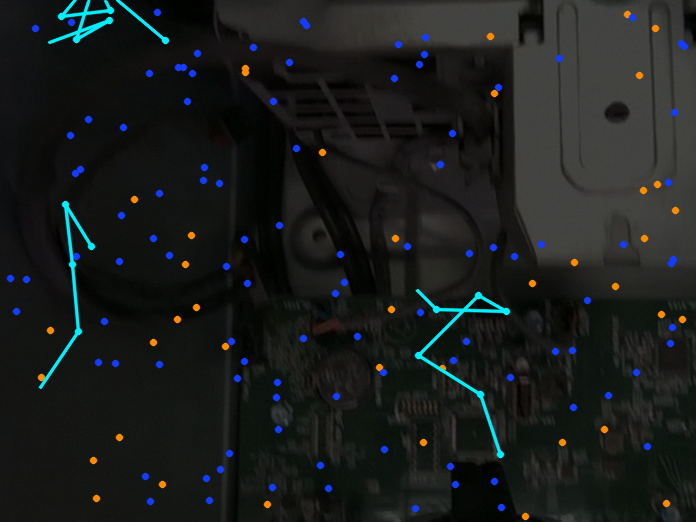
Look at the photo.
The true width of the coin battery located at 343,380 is 2.0 cm.
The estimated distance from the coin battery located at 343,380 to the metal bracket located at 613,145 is 12.6 cm.
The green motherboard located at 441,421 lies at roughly 20.2 cm from the camera.
